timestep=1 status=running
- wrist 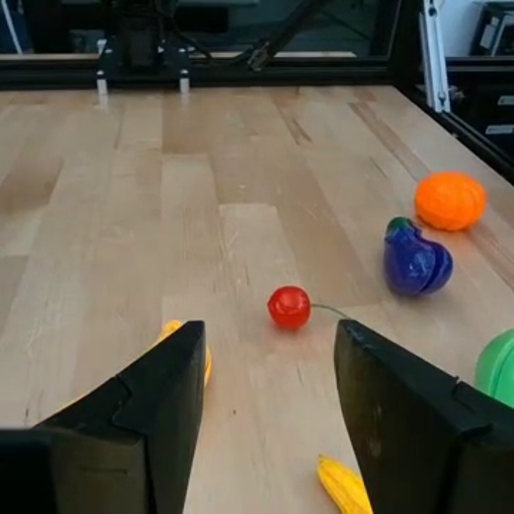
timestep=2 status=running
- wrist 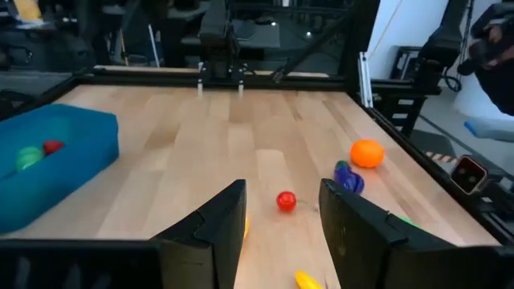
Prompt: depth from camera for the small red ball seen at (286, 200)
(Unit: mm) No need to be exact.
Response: 318 millimetres.

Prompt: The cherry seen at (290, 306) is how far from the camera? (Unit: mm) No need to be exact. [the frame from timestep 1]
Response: 264 millimetres.

